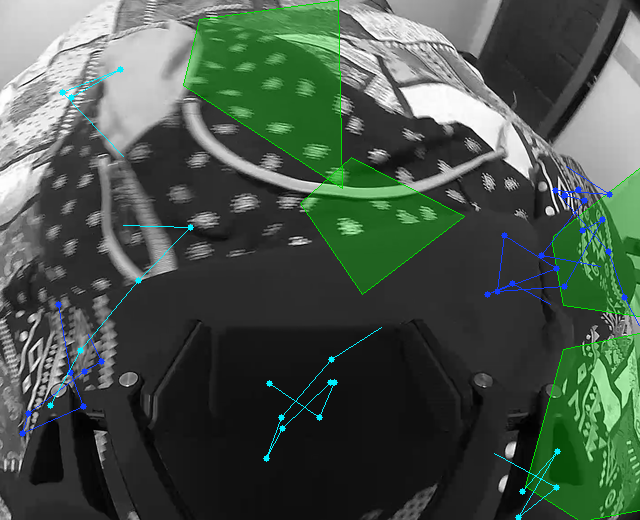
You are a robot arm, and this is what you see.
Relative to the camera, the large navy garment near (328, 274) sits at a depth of 0.123 m.
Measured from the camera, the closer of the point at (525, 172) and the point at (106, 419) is the point at (106, 419).
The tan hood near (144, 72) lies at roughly 0.131 m from the camera.
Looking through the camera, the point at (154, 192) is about 0.121 m away.
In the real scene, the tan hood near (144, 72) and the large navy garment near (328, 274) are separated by 0.189 m, point to point.
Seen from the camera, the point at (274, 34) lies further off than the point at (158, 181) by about 0.074 m.
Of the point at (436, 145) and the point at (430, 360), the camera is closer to the point at (430, 360).
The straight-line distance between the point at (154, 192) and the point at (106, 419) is 0.112 m.
